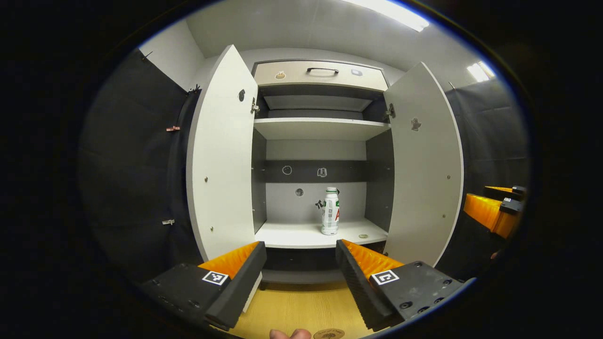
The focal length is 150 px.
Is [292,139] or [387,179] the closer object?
[387,179]

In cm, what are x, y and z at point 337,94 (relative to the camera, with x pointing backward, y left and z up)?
(-51.2, -14.7, 35.2)

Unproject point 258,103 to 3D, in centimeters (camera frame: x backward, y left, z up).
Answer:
(-49.6, 15.6, 29.4)

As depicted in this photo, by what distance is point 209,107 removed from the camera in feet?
0.66

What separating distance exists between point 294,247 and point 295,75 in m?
0.66

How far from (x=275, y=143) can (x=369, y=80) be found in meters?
0.53

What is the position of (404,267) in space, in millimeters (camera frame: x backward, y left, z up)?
(-64, -72, -75)

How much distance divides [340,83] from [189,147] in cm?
50.1

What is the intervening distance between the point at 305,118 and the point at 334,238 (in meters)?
0.48

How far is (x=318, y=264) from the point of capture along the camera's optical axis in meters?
0.55

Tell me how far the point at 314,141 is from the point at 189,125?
0.85 meters

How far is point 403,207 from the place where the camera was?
14.78 inches

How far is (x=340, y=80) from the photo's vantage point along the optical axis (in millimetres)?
425

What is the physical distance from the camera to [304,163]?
2.319 ft

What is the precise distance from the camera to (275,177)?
0.70m

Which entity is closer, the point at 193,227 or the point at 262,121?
the point at 193,227

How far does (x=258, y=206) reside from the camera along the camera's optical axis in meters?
0.56

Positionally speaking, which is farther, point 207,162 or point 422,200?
point 422,200

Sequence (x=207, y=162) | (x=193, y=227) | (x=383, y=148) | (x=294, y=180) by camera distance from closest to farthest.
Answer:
(x=193, y=227) → (x=207, y=162) → (x=383, y=148) → (x=294, y=180)

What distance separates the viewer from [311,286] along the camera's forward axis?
0.43 meters

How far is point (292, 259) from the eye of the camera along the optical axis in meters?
0.60

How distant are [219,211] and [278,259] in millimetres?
514

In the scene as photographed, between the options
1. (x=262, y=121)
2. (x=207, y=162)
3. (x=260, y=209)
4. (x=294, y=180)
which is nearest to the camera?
(x=207, y=162)
